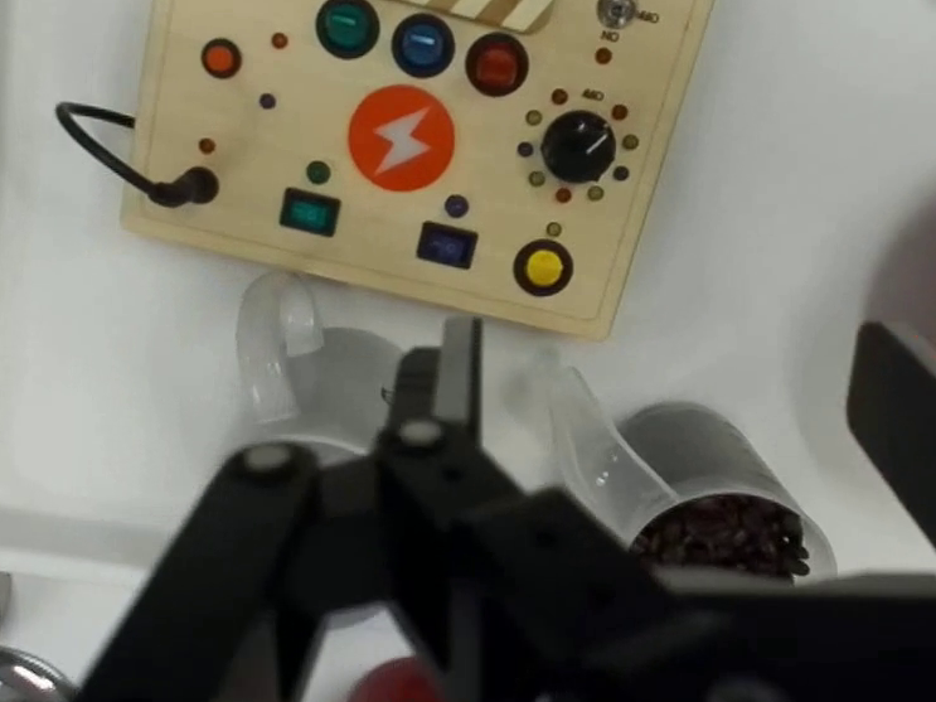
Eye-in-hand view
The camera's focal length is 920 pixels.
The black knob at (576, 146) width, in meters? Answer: My estimate is 0.026 m.
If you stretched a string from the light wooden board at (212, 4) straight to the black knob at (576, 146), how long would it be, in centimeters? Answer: Somewhere around 13.9 cm.
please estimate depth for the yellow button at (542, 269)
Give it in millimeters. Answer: Estimated at 354 mm.
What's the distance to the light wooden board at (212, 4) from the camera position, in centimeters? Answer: The light wooden board at (212, 4) sits about 33.0 cm away.
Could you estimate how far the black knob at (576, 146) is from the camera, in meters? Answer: Approximately 0.332 m.
